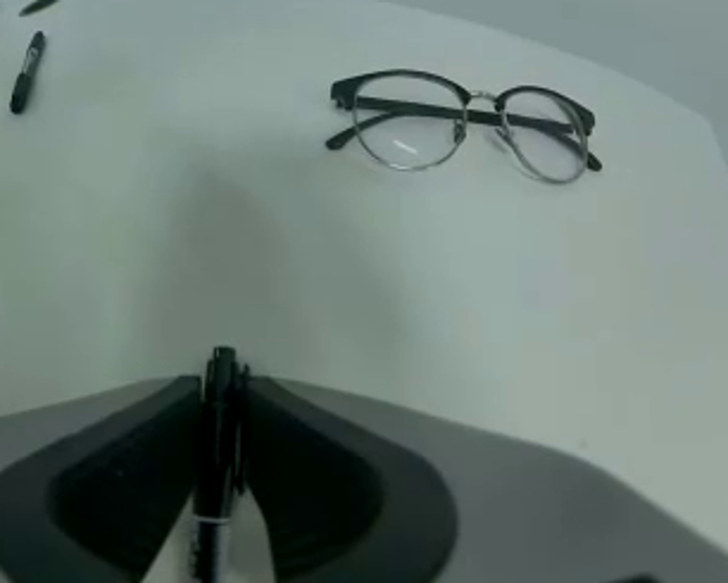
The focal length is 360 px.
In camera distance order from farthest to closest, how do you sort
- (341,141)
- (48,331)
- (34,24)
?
(34,24) → (341,141) → (48,331)

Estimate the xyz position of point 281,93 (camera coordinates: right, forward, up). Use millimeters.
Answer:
(-43, 189, 116)

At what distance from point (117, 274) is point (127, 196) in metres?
0.045

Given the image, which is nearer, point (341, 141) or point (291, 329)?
point (291, 329)

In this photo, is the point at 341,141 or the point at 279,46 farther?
the point at 279,46

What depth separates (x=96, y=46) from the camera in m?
0.197

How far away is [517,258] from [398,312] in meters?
0.060

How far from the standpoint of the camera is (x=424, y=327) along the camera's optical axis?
0.144 metres

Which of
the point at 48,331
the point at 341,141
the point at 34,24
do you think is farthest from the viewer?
the point at 34,24

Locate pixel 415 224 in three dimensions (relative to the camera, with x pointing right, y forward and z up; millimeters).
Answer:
(23, 162, 28)

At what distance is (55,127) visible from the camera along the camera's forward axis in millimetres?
155

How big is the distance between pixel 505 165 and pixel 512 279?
2.51 inches

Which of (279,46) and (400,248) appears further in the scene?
(279,46)

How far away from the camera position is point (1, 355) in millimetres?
104

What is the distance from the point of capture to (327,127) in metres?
0.180

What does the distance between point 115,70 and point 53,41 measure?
0.132 meters

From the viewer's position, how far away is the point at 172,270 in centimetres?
13.6

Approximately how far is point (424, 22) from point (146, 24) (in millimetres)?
243

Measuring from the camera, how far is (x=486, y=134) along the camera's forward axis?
7.54 inches

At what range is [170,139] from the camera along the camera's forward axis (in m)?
0.164

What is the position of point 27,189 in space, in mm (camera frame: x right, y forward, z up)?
(-183, 135, 49)

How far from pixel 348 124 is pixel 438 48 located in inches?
4.32

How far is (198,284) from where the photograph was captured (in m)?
0.135
